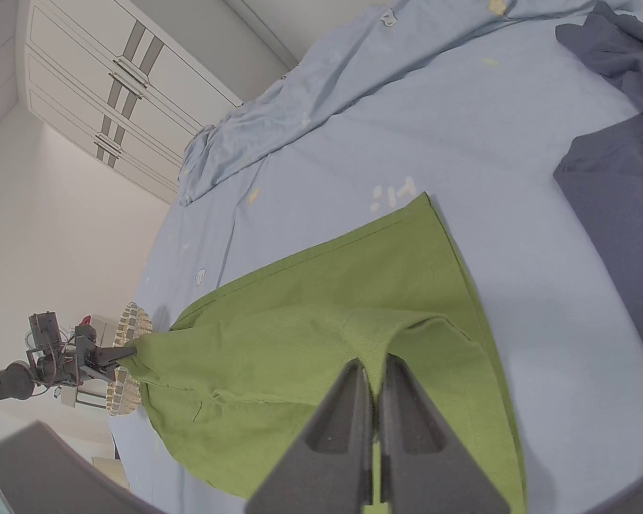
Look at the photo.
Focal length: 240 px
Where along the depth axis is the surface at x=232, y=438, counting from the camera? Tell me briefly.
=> Estimated at 214 mm.
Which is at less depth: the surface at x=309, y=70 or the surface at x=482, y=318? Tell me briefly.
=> Closer: the surface at x=482, y=318
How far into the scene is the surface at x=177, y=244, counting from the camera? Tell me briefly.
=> Looks like 720 mm.
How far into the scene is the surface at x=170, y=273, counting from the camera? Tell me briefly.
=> Roughly 646 mm.
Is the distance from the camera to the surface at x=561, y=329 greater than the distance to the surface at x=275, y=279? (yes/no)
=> no
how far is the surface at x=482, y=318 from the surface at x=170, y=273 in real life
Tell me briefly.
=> Estimated: 734 mm.
